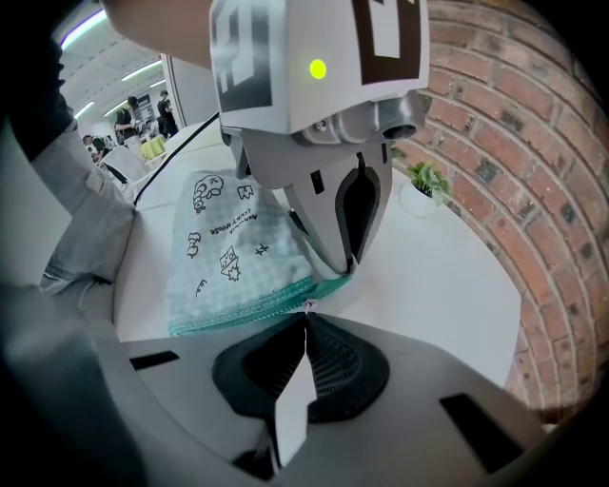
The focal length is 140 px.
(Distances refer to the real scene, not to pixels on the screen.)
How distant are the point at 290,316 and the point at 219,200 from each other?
0.128 meters

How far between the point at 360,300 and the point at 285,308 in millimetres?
71

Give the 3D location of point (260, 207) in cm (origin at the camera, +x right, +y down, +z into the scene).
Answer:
(-4.5, -3.5, 13.8)

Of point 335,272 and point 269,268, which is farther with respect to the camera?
point 335,272

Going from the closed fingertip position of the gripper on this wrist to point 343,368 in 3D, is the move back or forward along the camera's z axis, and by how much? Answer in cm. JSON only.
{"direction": "back", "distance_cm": 6.2}

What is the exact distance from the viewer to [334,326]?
0.065m

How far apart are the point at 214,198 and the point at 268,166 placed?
92 mm

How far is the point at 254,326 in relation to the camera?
6.5 centimetres

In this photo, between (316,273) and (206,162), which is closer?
(316,273)

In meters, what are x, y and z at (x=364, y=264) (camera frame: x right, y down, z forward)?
(0.065, 0.025, 0.151)

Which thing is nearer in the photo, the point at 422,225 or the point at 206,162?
the point at 422,225

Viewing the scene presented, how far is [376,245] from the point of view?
0.546 feet

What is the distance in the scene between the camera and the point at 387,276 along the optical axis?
0.143m

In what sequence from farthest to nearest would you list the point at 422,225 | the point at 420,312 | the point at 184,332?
1. the point at 422,225
2. the point at 420,312
3. the point at 184,332

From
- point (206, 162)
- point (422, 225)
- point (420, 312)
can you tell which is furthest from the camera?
point (206, 162)

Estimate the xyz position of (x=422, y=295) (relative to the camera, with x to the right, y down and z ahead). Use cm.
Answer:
(13.1, 5.9, 12.9)

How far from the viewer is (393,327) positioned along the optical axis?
0.111m

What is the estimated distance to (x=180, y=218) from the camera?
0.427ft

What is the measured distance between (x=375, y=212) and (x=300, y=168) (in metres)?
0.085

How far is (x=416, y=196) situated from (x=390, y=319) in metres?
0.176

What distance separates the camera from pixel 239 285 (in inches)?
4.43

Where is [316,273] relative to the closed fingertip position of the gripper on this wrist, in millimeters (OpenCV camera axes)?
(18, -22, 35)

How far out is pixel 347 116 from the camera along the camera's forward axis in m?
0.060

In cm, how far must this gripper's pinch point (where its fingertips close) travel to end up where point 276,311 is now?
1.6

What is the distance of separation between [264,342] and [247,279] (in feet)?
0.233

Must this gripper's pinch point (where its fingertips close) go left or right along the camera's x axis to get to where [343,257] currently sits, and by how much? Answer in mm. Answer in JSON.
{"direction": "right", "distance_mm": 43}

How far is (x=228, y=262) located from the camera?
119 mm
